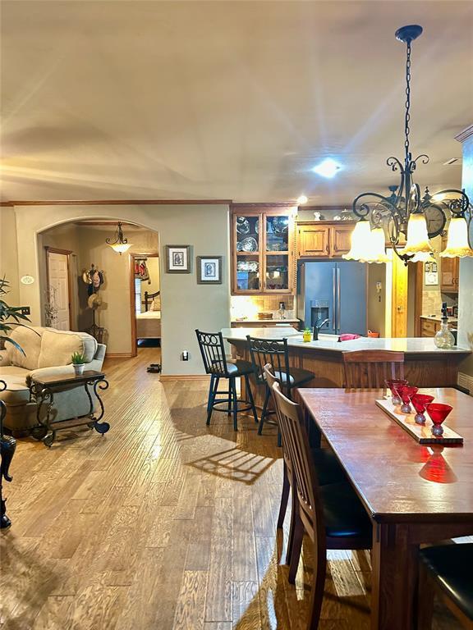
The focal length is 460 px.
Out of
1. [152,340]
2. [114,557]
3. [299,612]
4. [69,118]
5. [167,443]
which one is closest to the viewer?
[299,612]

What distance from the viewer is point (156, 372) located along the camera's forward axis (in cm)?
727

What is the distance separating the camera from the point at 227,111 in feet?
9.91

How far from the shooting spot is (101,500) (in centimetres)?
303

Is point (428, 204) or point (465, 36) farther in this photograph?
point (428, 204)

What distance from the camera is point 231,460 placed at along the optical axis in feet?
12.0

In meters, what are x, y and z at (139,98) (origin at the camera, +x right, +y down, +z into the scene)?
(-0.60, -1.33, 2.80)

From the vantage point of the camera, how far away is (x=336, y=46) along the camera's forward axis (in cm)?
219

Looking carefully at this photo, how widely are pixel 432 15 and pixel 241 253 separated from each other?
4752 millimetres

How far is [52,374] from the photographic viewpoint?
14.2ft

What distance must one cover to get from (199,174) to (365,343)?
2421 millimetres

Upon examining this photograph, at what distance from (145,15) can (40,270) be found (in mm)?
5152

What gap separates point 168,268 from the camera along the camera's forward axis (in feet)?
21.2

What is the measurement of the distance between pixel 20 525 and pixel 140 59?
270cm

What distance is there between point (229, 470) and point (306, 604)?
1.49 meters

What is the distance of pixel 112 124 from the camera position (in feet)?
10.6

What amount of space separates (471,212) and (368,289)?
488cm

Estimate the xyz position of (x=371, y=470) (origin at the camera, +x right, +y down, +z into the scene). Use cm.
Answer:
(48, 55, 162)

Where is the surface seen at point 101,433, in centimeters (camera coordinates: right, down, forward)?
(-127, 112, 430)

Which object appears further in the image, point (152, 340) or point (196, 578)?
point (152, 340)

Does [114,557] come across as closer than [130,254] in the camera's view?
Yes

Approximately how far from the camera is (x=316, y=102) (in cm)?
290

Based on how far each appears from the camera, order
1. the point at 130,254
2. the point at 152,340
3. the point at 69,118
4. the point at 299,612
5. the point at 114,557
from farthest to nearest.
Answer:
the point at 152,340, the point at 130,254, the point at 69,118, the point at 114,557, the point at 299,612
